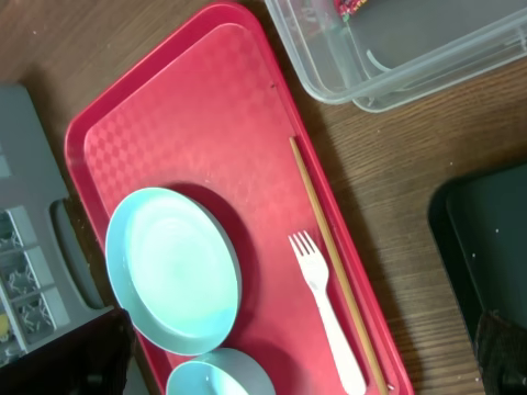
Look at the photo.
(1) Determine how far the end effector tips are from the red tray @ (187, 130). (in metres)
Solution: Around 0.304 m
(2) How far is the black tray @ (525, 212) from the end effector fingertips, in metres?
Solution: Around 0.215 m
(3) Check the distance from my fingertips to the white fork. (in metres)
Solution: Around 0.221 m
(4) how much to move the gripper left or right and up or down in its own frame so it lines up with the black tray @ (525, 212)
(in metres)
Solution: Right by 0.152 m and down by 0.040 m
